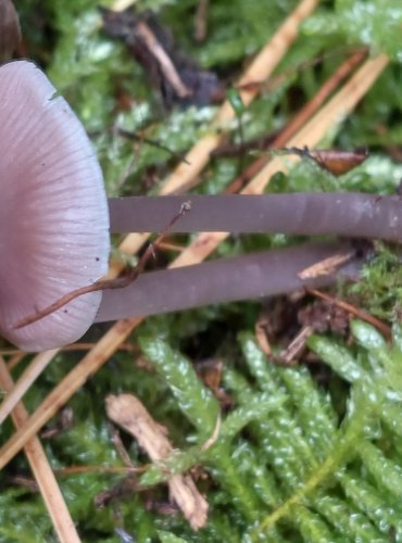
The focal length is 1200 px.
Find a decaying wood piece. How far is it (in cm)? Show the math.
Location: (158, 452)
Endpoints: (118, 395), (205, 522)
Size in pixels = √((205 - 118)² + (522 - 395)²) = 154 px
Actual size ≈ 1.7 cm
Depth = focal length · actual size / size in pixels = 1200 · 1.7 / 154 = 13.2 cm
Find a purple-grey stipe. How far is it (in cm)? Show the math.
Location: (224, 281)
Endpoints: (100, 305), (356, 257)
Size in pixels = √((356 - 100)² + (305 - 257)²) = 260 px
Actual size ≈ 2.9 cm
Depth = focal length · actual size / size in pixels = 1200 · 2.9 / 260 = 13.4 cm
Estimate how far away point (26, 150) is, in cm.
11.6
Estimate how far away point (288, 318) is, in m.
0.140
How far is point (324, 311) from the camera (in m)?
0.137
